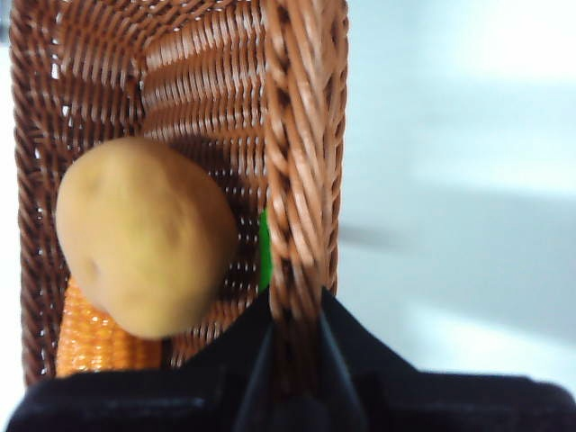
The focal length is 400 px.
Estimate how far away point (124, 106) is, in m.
0.232
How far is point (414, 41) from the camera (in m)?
0.239
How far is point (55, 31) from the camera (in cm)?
21.1
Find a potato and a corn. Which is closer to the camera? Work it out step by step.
Potato: pixel (147, 231), depth: about 14.3 cm
Corn: pixel (93, 344), depth: about 17.9 cm
Depths: 14.3 < 17.9
Closer: potato
